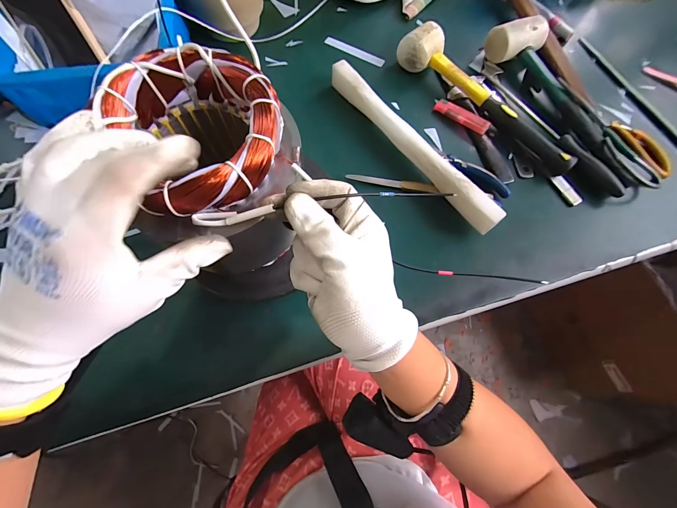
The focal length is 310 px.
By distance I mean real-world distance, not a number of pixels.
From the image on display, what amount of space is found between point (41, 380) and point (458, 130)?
0.486 metres

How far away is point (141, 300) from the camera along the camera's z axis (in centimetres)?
18.6

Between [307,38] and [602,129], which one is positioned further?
[307,38]

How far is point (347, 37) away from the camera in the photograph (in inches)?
19.06

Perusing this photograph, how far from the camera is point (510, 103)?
0.455 metres

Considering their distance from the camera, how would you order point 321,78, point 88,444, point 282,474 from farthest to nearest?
point 88,444, point 321,78, point 282,474

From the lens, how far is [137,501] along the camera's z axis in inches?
36.01

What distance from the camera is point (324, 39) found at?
480 mm

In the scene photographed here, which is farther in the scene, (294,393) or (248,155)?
(294,393)

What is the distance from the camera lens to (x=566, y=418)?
100.4 cm

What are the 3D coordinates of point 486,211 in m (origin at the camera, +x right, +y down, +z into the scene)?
(0.164, -0.047, 0.342)

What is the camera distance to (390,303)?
21.6cm

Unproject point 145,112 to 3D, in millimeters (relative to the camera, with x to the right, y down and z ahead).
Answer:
(-148, -109, 237)

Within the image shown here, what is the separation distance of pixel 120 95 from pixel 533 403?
130.4 cm

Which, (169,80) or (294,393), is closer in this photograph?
(169,80)

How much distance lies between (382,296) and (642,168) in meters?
0.435

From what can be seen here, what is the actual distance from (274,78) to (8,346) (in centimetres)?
43.1

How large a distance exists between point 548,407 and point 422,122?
107.8 cm

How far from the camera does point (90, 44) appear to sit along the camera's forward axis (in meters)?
0.359

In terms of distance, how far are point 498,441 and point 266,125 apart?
0.300 m

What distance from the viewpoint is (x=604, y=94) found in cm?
48.0

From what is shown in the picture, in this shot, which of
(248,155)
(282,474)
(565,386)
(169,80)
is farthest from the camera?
(565,386)

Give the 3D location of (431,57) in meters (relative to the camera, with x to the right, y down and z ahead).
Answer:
(0.132, -0.277, 0.436)
